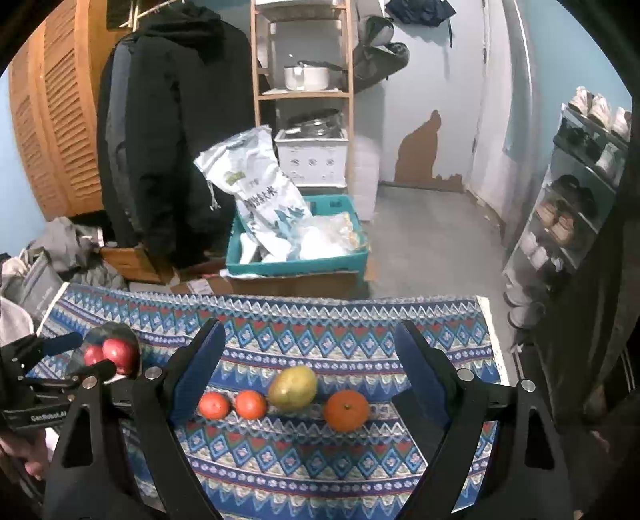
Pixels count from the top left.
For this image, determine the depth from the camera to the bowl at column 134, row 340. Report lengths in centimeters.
35.8 cm
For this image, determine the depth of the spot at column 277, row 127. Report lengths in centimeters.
88.3 cm
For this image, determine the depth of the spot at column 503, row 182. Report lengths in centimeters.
117.6 cm
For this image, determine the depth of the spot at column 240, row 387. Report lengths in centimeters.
35.0 cm
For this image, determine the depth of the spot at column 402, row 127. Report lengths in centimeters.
133.0 cm
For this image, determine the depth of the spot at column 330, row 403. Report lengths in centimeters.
29.9 cm
